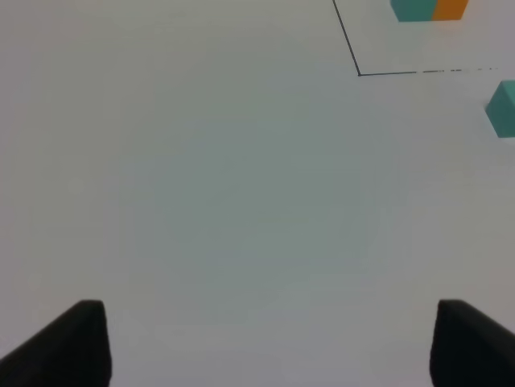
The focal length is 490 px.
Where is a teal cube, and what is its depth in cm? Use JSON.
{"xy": [503, 109], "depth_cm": 48.7}
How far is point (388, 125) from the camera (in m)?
0.496
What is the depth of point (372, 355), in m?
0.345
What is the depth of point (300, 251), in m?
0.397
